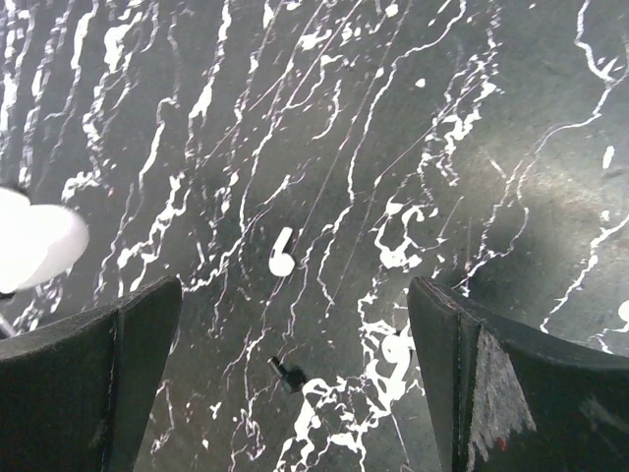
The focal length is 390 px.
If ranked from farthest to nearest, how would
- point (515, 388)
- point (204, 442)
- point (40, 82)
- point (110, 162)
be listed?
point (40, 82), point (110, 162), point (204, 442), point (515, 388)

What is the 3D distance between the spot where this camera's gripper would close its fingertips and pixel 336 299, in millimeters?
111

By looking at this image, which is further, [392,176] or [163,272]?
[163,272]

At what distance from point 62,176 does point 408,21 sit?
36.5 cm

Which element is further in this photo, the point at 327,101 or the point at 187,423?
the point at 187,423

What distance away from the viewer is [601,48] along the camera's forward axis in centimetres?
18.3

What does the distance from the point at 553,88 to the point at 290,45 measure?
0.164 m

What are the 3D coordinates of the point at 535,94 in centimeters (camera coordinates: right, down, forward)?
(11.3, -7.4, 19.7)

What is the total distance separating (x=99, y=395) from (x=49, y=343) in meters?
0.019

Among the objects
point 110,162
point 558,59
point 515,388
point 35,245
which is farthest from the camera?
point 110,162

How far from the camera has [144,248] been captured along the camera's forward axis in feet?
1.121

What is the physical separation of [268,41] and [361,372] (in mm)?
234

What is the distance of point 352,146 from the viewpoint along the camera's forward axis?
24.5 centimetres

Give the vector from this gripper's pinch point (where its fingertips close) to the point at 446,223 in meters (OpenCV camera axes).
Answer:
(0.083, -0.026, 0.071)

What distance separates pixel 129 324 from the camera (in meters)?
0.104

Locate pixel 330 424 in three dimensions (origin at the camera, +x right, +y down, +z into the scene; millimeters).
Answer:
(11, 126, 263)

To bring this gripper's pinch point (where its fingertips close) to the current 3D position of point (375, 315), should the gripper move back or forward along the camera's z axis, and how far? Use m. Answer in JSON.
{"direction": "forward", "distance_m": 0.094}

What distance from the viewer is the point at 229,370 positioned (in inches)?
11.91

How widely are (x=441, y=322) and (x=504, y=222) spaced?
11.9 centimetres

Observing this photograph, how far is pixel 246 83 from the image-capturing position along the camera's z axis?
28.1 centimetres

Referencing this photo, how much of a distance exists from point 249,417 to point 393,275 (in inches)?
6.38

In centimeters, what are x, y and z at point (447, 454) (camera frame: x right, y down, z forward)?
(3.7, 6.1, 10.8)

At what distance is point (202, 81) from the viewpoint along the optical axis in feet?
0.986

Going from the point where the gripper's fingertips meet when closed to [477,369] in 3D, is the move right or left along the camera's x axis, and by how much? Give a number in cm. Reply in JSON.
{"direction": "right", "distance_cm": 4.6}

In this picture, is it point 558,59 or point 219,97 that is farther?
point 219,97

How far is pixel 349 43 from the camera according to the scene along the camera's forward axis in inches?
9.55

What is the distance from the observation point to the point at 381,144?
23.6 cm
